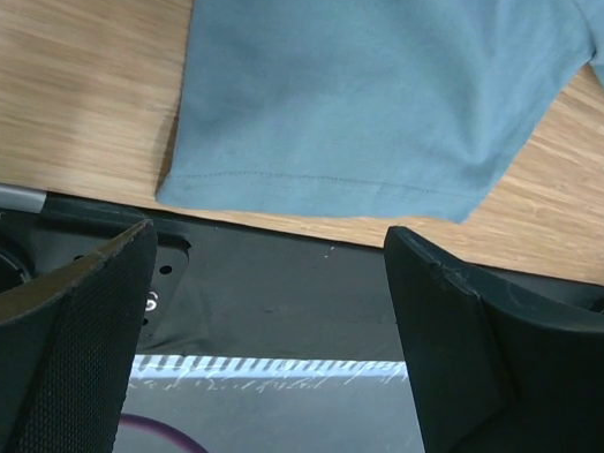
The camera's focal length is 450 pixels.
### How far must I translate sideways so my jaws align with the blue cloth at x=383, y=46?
5 centimeters to the right.

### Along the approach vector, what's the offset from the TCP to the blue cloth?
9 centimeters.

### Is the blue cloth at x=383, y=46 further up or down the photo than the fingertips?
Up.

